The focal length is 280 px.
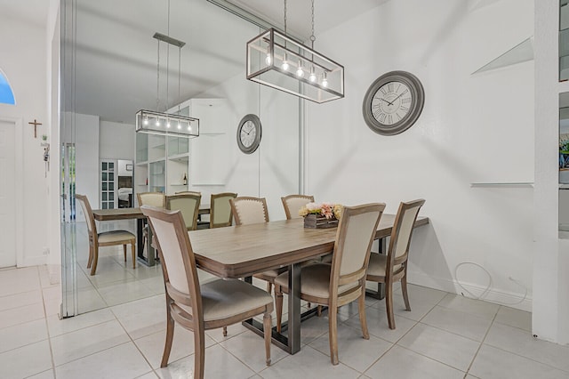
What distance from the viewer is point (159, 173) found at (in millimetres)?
2891

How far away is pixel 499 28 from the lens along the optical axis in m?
2.62

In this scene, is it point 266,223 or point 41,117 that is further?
point 41,117

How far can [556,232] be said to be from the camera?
6.45ft

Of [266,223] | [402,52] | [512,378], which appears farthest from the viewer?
[402,52]

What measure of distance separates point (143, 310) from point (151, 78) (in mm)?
2252

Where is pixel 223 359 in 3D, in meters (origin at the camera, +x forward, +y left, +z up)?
(1.77, 0.39, -1.08)

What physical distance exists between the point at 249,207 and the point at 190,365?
1.45 metres

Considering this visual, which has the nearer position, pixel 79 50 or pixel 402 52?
pixel 79 50

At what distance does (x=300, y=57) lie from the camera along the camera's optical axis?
2199 mm

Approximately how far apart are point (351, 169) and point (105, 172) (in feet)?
9.14

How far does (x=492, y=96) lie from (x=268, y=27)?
2.82 meters

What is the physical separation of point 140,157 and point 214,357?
1.98 m

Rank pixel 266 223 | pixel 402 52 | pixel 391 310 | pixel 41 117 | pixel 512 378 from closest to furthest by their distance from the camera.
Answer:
pixel 512 378 < pixel 391 310 < pixel 266 223 < pixel 402 52 < pixel 41 117

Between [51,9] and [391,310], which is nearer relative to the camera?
[391,310]

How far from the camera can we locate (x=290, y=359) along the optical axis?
1771mm

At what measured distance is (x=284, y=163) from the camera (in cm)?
416

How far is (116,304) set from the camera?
2549 mm

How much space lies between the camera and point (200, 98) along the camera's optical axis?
3215mm

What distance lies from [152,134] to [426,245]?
10.3 feet

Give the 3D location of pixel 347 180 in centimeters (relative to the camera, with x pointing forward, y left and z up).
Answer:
(374, -84, 12)

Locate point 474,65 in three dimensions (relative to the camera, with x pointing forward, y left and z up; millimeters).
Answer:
(2760, -1874, 1224)

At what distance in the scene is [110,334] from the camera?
81.1 inches
